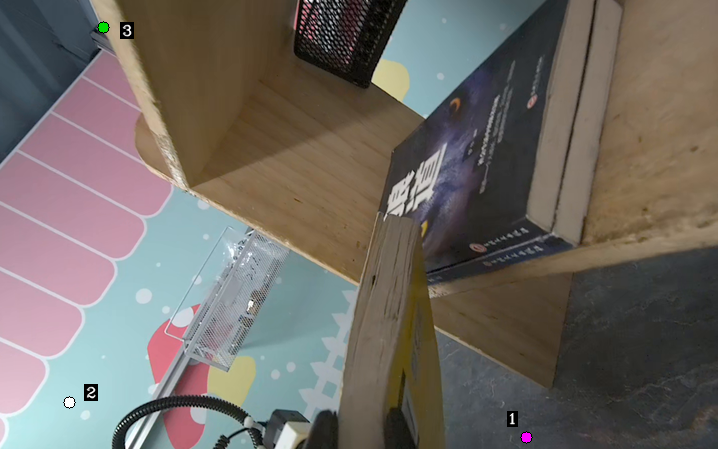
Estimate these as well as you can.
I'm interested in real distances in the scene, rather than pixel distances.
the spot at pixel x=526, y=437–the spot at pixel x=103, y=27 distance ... 46.7 cm
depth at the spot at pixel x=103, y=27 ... 14.9 cm
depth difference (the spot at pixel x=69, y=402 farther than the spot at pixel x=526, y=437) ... 29.5 cm
